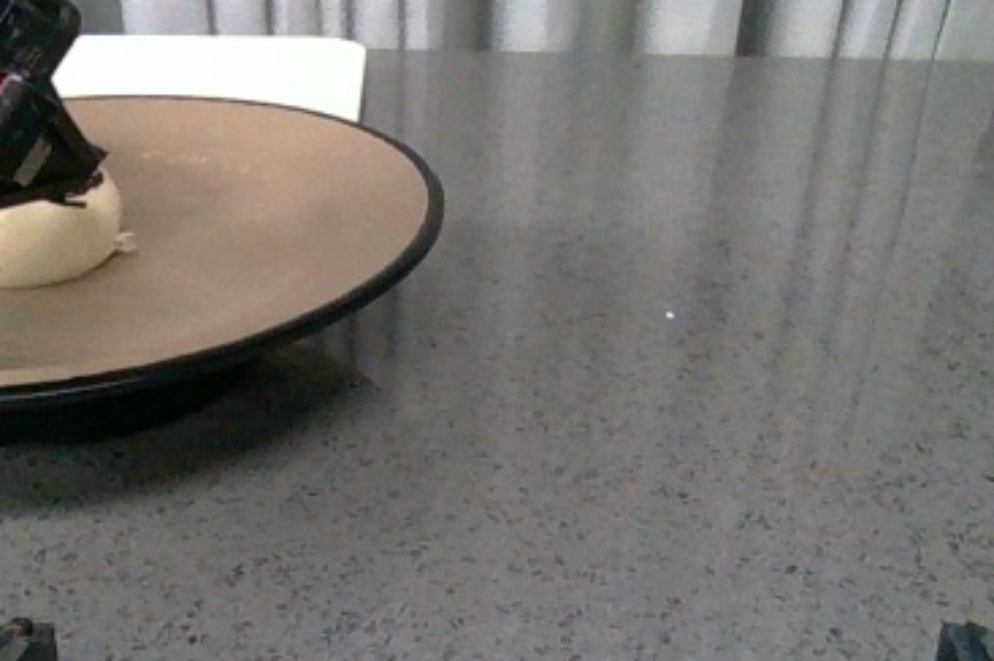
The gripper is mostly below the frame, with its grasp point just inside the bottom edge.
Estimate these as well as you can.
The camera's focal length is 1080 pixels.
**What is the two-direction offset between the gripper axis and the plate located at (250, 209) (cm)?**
left by 5.4 cm / down by 5.3 cm

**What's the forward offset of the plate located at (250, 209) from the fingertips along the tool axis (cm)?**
around 27.1 cm

